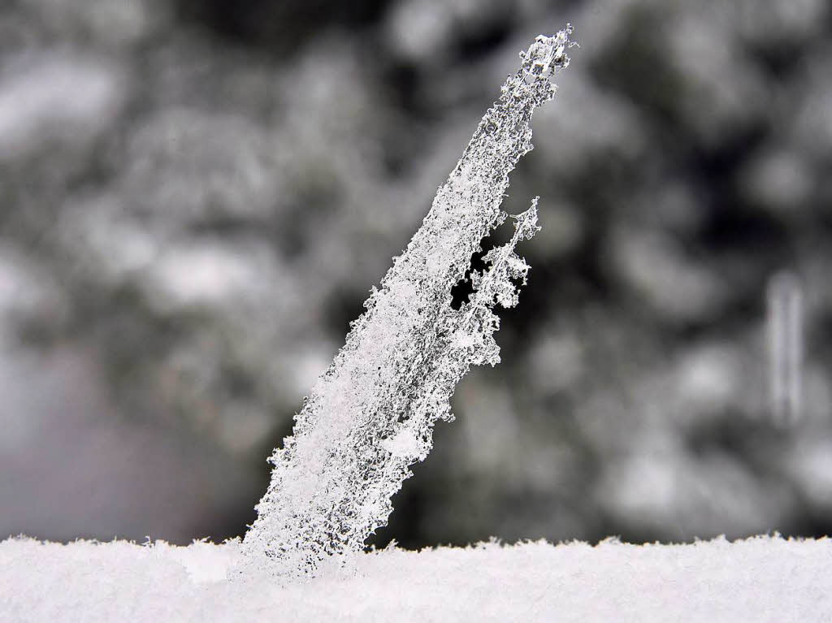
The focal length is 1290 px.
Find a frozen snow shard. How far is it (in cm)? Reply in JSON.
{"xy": [405, 350], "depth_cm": 23.9}
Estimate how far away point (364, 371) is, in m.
0.24
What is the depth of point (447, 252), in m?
0.24
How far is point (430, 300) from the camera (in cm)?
24.0
